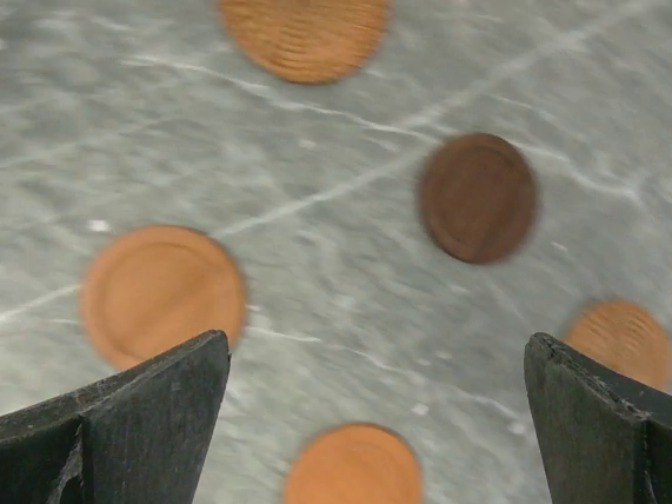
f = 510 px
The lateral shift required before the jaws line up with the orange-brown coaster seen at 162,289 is 129 millimetres to the left.
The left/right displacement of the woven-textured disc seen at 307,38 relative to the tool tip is 50 millimetres to the left.
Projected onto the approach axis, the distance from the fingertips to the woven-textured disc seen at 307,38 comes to 238 millimetres.
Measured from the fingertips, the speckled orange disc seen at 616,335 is 285 millimetres away.
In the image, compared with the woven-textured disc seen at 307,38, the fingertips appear lower.
